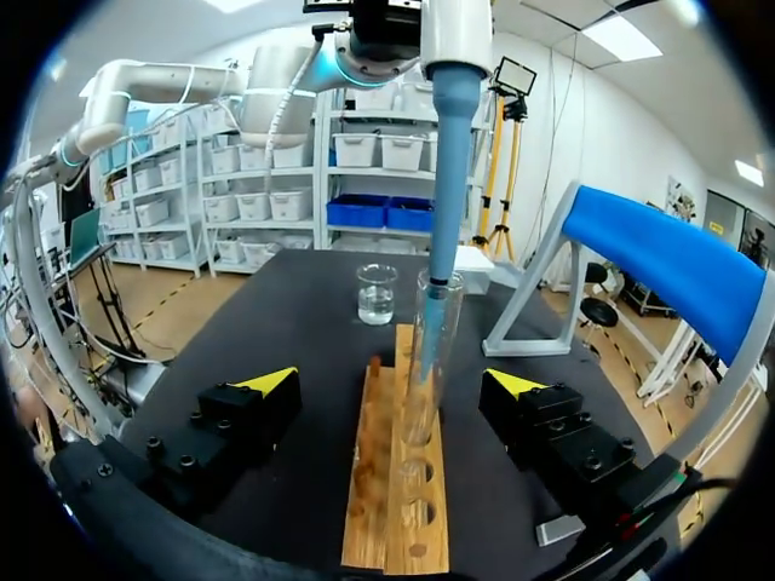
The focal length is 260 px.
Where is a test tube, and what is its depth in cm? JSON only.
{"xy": [437, 321], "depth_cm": 10.8}
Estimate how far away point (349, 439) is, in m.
0.228
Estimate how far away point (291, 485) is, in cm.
16.9
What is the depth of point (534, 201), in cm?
213.3
